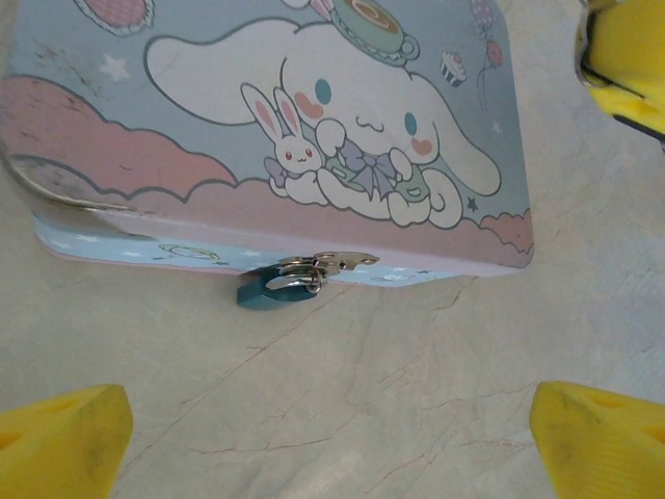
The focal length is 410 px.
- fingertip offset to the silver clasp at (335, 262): 0.2 cm right, 1.1 cm up and 4.9 cm forward.
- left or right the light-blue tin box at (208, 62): Left.
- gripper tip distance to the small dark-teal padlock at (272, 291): 6.1 cm.
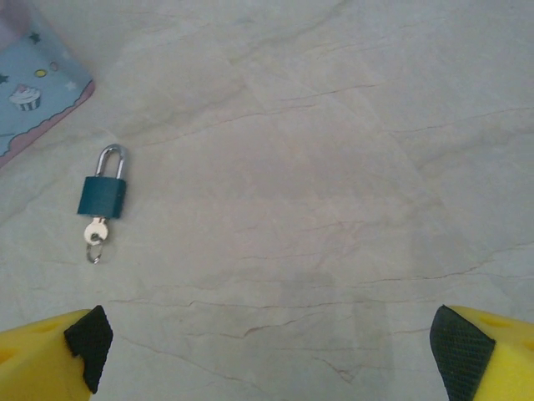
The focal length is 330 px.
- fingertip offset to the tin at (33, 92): 14.2 cm left, 4.5 cm up and 13.8 cm forward.
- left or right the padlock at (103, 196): Left.
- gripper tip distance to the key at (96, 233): 14.9 cm.
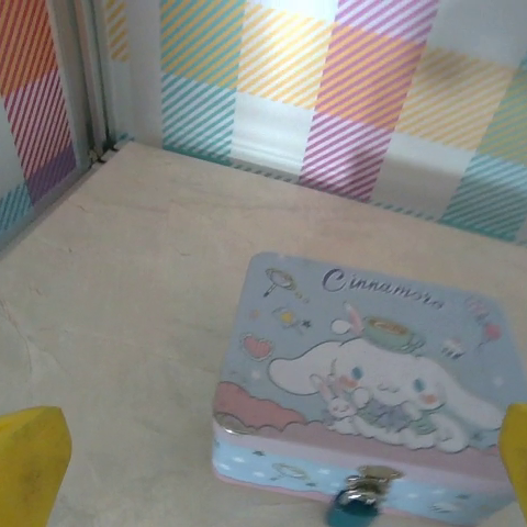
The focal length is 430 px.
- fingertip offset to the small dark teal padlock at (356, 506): 4.0 cm right, 14.6 cm down and 8.2 cm forward.
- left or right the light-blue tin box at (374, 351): Right.
